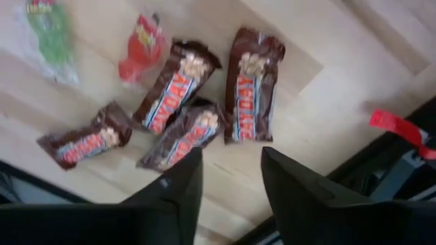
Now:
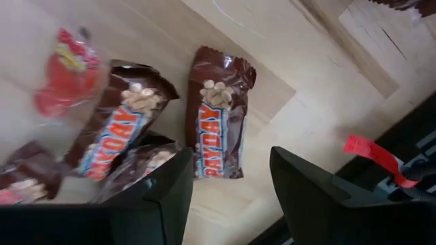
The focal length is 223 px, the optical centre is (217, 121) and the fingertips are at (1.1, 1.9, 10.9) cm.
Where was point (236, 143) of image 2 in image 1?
[266, 108]
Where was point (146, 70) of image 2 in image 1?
[197, 44]
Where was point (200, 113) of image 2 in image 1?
[238, 81]
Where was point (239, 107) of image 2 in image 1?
[270, 75]
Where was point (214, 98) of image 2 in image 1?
[249, 68]
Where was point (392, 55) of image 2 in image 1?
[419, 33]
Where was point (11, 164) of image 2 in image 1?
[99, 116]
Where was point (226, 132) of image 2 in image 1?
[258, 98]
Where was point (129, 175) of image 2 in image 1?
[181, 129]
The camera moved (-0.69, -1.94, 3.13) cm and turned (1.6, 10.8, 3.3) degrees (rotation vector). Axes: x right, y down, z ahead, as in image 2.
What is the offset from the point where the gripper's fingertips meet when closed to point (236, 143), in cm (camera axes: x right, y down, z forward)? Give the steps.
Same point in image 1: (266, 108)
Lens distortion: small
Corrected for the turn = (266, 108) rotated by (-1.6, -10.8, -3.3) degrees = (223, 113)
Parallax in y = 113 - 143 = -30 px
Pixels from centre = 113 - 121 = -8 px
Depth = (focal length * move down - pixels from centre * move ahead) / parallax = (223 * (-1.94) - (-8) * 3.13) / (-30) = (-432.62 - (-25.04)) / (-30) = -407.58 / (-30) = 13.6 cm
Right of the camera = (x - centre x) * depth / focal length = (236 - 217) * 13.6 / 223 = 1.2 cm
Down from the camera = (y - centre y) * depth / focal length = (143 - 121) * 13.6 / 223 = 1.3 cm
From the fingertips = (right, down, depth) - fingertips = (1.2, 1.3, 13.6) - (1.1, 1.9, 10.9) = (0.1, -0.6, 2.7) cm
Would closing now pinch that exact spot? no
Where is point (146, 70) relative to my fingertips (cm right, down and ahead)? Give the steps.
Same point in image 1: (197, 44)
Lens distortion: small
Corrected for the turn = (197, 44) rotated by (-1.6, -10.8, -3.3) degrees = (149, 51)
Parallax in y = 51 - 70 = -19 px
Pixels from centre = 51 - 121 = -70 px
Depth = (focal length * move down - pixels from centre * move ahead) / parallax = (223 * (-1.94) - (-70) * 3.13) / (-19) = (-432.62 - (-219.1)) / (-19) = -213.52 / (-19) = 11.2 cm
Right of the camera = (x - centre x) * depth / focal length = (146 - 217) * 11.2 / 223 = -3.6 cm
Down from the camera = (y - centre y) * depth / focal length = (70 - 121) * 11.2 / 223 = -2.6 cm
From the fingertips = (right, down, depth) - fingertips = (-3.6, -2.6, 11.2) - (1.1, 1.9, 10.9) = (-4.7, -4.5, 0.3) cm
Would closing now pinch that exact spot? no
